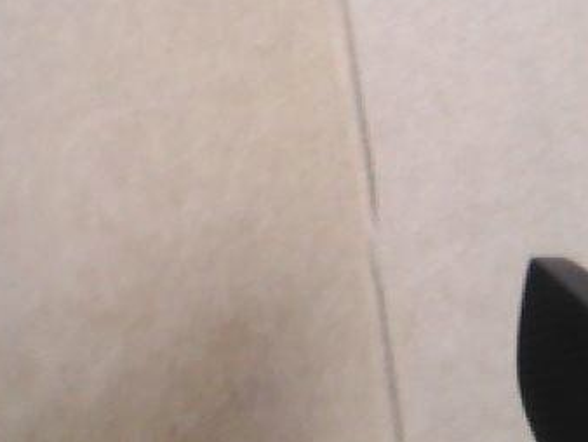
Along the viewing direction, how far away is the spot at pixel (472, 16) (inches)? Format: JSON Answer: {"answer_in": 6.8}
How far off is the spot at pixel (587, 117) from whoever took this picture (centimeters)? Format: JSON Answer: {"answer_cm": 19.4}
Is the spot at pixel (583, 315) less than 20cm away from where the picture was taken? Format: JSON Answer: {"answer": true}
